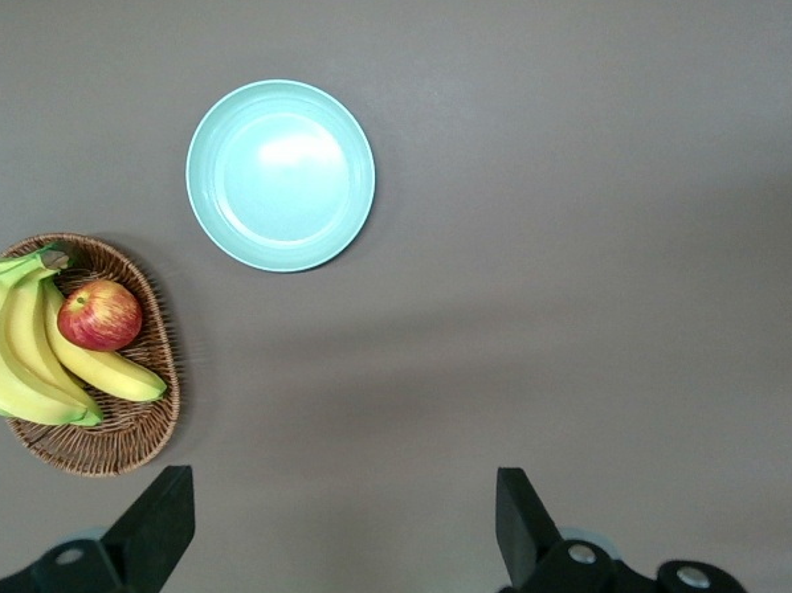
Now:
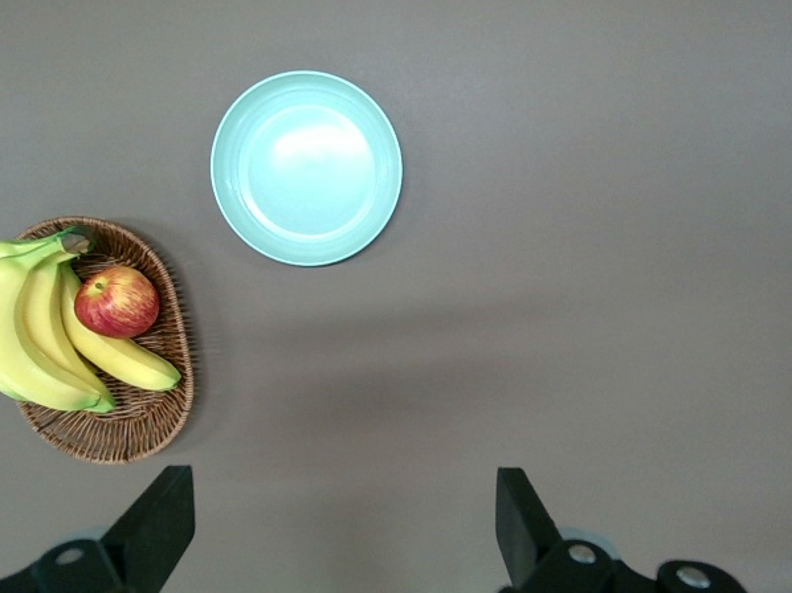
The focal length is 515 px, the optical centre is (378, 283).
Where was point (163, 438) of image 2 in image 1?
[152, 449]
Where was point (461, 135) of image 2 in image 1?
[433, 136]
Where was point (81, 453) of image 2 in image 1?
[72, 467]
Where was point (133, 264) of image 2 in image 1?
[115, 277]
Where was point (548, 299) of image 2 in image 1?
[528, 295]
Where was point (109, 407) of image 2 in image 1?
[97, 420]
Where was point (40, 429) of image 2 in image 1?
[30, 445]
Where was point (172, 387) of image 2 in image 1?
[159, 397]
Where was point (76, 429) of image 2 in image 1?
[66, 443]
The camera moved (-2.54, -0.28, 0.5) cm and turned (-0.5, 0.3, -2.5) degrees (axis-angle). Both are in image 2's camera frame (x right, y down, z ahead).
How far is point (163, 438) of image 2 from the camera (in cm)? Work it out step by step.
Same point in image 1: (152, 449)
Lens distortion: small
Without the rotation = (152, 449) rotated by (0.5, -0.3, 2.5) degrees = (142, 434)
Shift in x = 142 - 163 = -21 px
Pixels from centre = 142 - 378 = -236 px
Depth = (focal length * move right - pixels from centre * move ahead) / shift = (515 * (-2.54) - (-236) * 0.5) / (-21) = (-1308.1 - (-118)) / (-21) = -1190.1 / (-21) = 56.7 cm
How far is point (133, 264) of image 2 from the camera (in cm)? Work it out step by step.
Same point in image 1: (115, 277)
Lens distortion: small
Without the rotation = (115, 277) rotated by (0.5, -0.3, 2.5) degrees = (112, 261)
Shift in x = 112 - 133 = -21 px
Pixels from centre = 112 - 378 = -266 px
Depth = (focal length * move right - pixels from centre * move ahead) / shift = (515 * (-2.54) - (-266) * 0.5) / (-21) = (-1308.1 - (-133)) / (-21) = -1175.1 / (-21) = 56.0 cm
